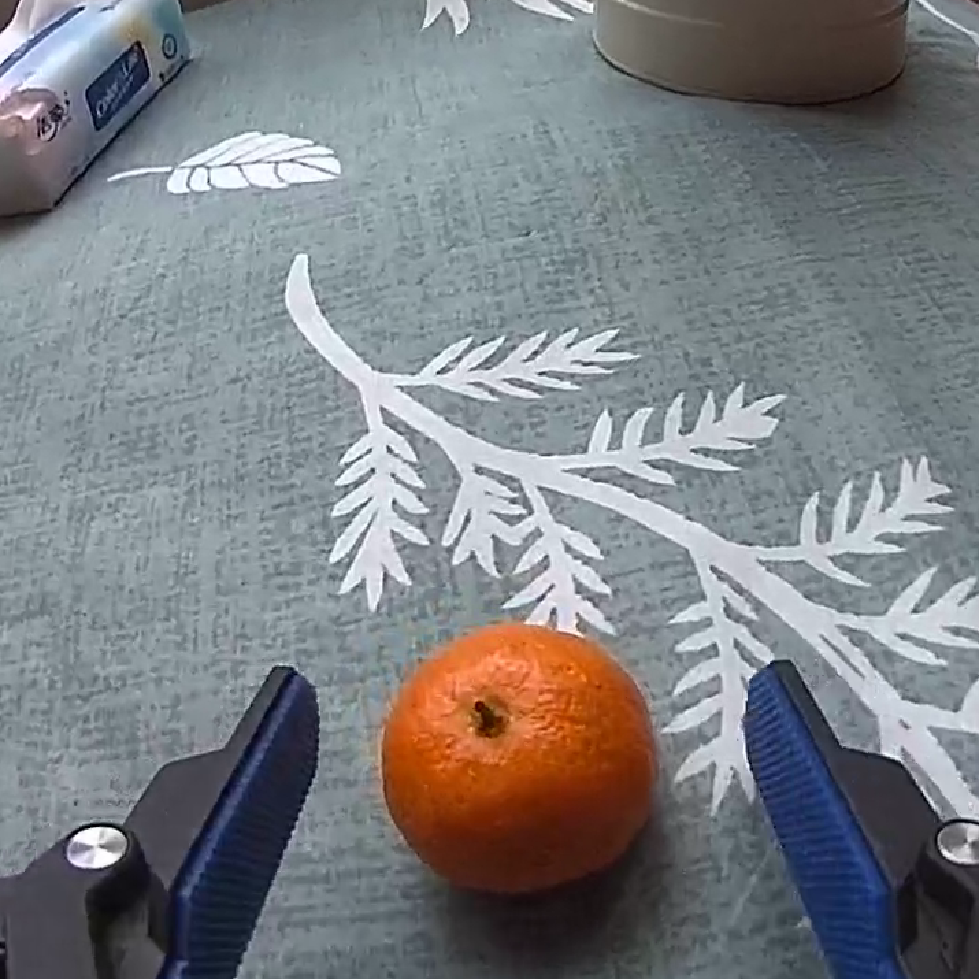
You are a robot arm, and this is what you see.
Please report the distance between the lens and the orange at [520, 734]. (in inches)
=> 4.1 in, roughly.
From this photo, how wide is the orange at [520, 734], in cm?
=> It measures about 3.8 cm.
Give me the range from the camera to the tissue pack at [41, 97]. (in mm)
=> Estimated at 263 mm.
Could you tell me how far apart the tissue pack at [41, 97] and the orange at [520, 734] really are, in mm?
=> Straight line: 301 mm.
